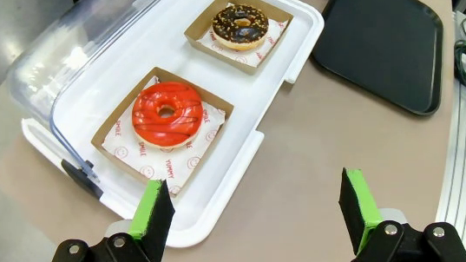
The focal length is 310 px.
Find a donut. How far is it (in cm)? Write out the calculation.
Location: (167, 111)
Opposite edges: (132, 114), (201, 114)
Size in pixels = 201 - 132 = 69 px
Physical size ~ 9.0 cm
Depth = focal length * physical size / size in pixels = 310 * 9.0 / 69 = 40.4 cm
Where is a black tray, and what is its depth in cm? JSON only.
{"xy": [379, 42], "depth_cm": 56.4}
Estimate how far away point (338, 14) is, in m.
0.59
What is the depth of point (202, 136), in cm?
40.9
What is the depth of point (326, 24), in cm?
57.1
